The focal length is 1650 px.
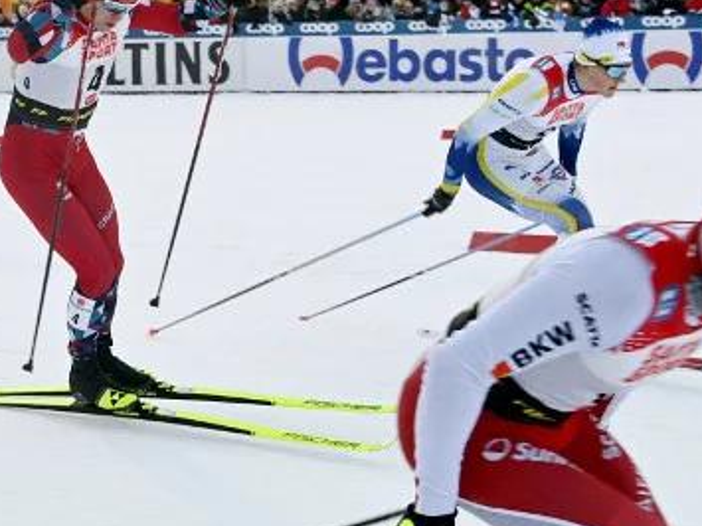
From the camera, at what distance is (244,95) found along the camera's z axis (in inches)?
1024

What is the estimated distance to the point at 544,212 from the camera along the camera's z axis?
9.80 metres

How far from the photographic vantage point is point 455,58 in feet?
82.8

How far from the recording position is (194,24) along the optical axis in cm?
2732

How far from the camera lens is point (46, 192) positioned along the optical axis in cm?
823

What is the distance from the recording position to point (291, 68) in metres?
26.3

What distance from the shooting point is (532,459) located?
13.2 ft

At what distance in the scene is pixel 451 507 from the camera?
3836 mm

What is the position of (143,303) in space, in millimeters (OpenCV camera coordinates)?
(-1329, 255, 10590)

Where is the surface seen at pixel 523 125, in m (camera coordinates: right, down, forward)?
(0.92, -0.75, 9.43)

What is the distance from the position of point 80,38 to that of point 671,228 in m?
4.74

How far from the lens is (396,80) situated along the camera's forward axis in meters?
25.6

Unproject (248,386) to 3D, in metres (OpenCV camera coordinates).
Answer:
(-0.53, 0.64, 8.54)
